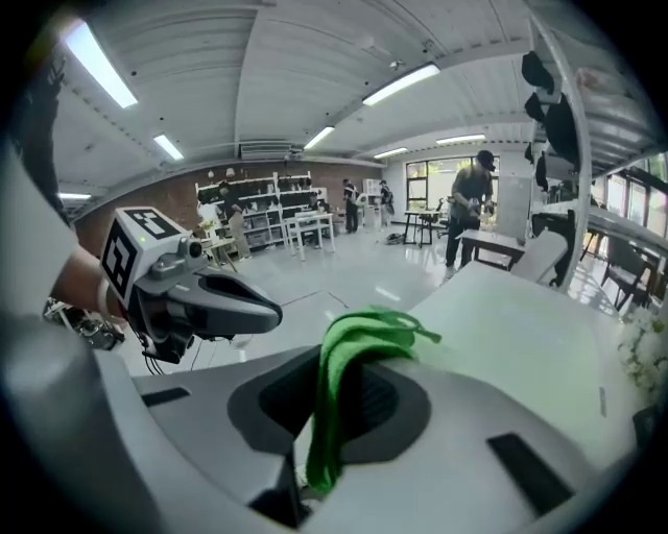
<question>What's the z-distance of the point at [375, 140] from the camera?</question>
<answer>roughly 144.0 inches</answer>
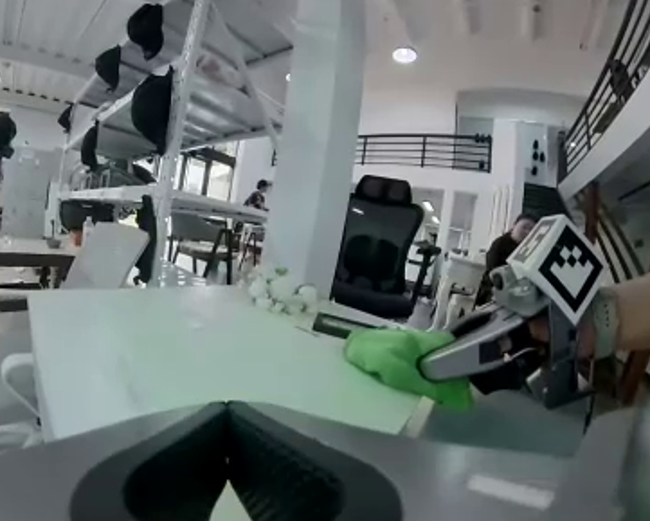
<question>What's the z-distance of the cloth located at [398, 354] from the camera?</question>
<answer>roughly 10.5 inches</answer>
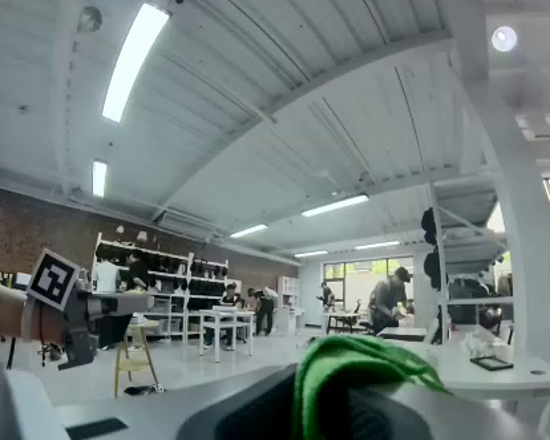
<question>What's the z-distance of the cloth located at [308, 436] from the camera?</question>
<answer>roughly 2.1 inches</answer>
